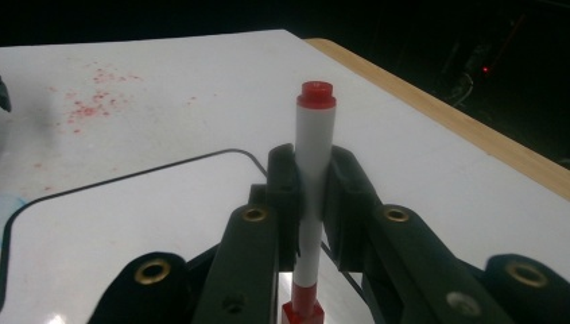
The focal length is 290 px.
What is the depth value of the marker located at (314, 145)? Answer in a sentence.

The marker located at (314, 145) sits 0.086 meters from the camera.

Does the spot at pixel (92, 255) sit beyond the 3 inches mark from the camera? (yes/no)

Yes.

